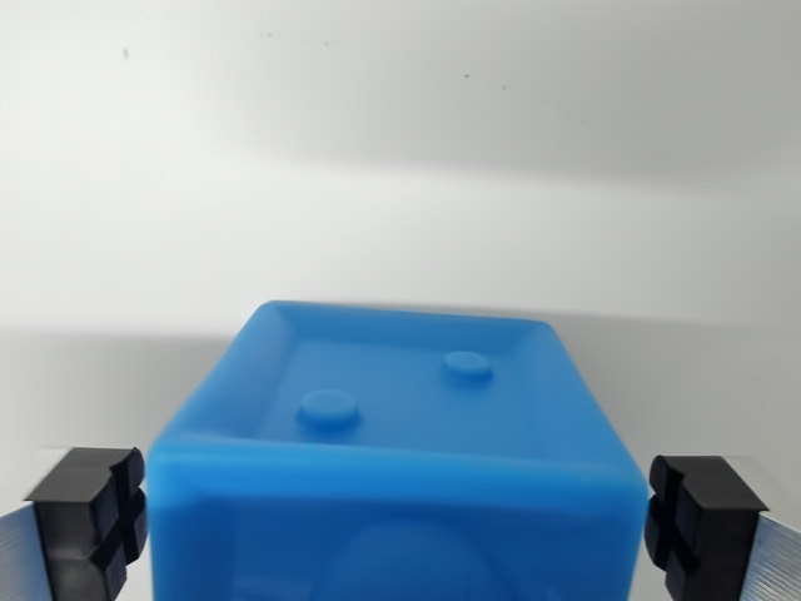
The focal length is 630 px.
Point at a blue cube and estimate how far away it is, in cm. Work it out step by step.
Position in the image: (346, 481)
Opposite edges: (152, 452), (626, 452)
Size in pixels = 626 - 152 = 474 px
True size ≈ 5.3 cm
Depth = focal length * true size / size in pixels = 630 * 5.3 / 474 = 7.0 cm
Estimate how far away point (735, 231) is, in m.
0.110
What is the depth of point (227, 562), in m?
0.071
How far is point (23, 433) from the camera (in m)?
0.123
